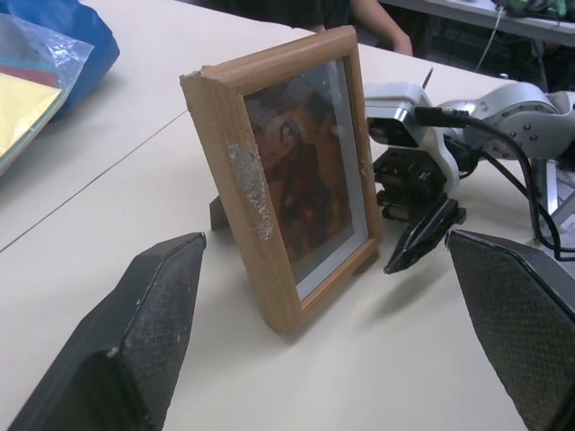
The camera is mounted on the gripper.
(1) Estimate the camera's range to the surface at (384,98). Measure in inches.
Solution: Estimated at 10.5 inches.
(2) I want to know how far the surface at (242,253) is from the camera. Measure in inches.
Solution: It's roughly 8.5 inches from the lens.
(3) please estimate depth for the surface at (494,295)
Measure in inches.
Solution: About 3.1 inches from the camera.
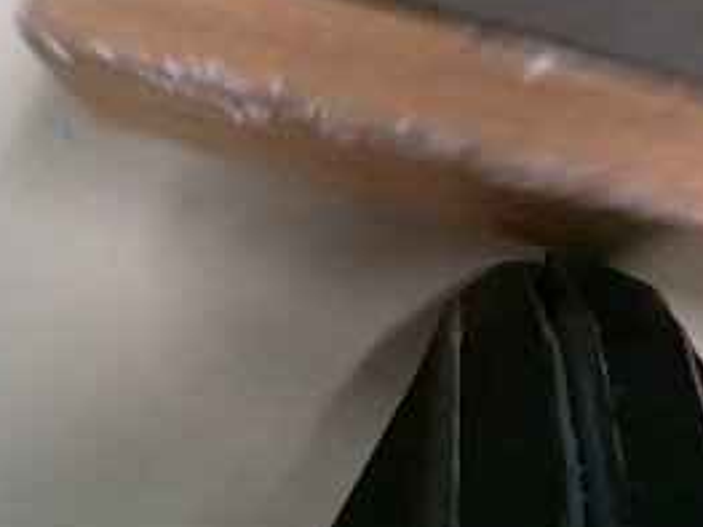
(4) Estimate the camera's range to the surface at (600,4). Measure in inches.
Solution: Estimated at 3.1 inches.
(5) I want to know how far the surface at (319,76) is from the camera. Measure in inches.
Solution: It's roughly 3.0 inches from the lens.
(6) please estimate depth for the surface at (658,418)
Measure in inches.
Solution: About 2.6 inches from the camera.
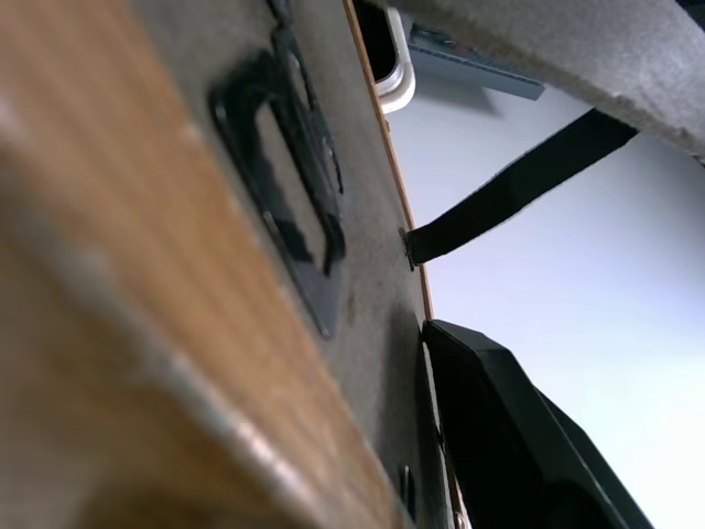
(7) Estimate the camera's range to the surface at (348,468). Measure in inches.
Solution: Estimated at 2.3 inches.
(8) I want to know how far the surface at (203,388) is from the camera. Measure in inches.
Solution: It's roughly 1.5 inches from the lens.
(9) please estimate depth for the surface at (251,196)
Measure in inches.
Solution: About 2.1 inches from the camera.
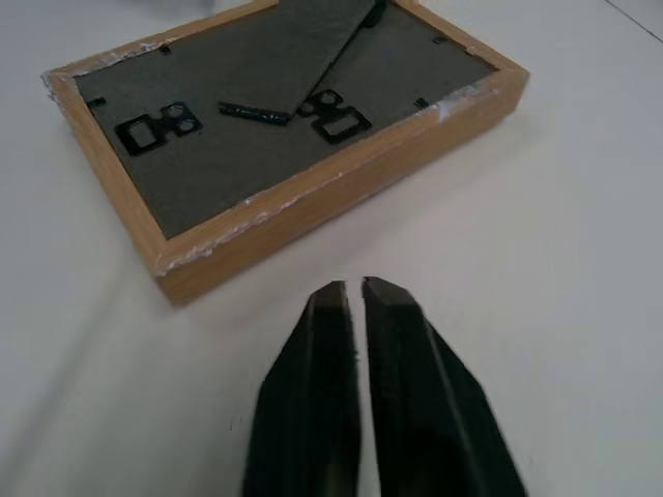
(10) Estimate the camera's range to the surface at (368,61). Measure in inches.
Solution: Estimated at 7.2 inches.
(11) I want to know how far the surface at (503,118) is from the camera. Measure in inches.
Solution: It's roughly 7.8 inches from the lens.
(12) please estimate depth for the surface at (268,99)
Measure in inches.
Solution: About 6.5 inches from the camera.
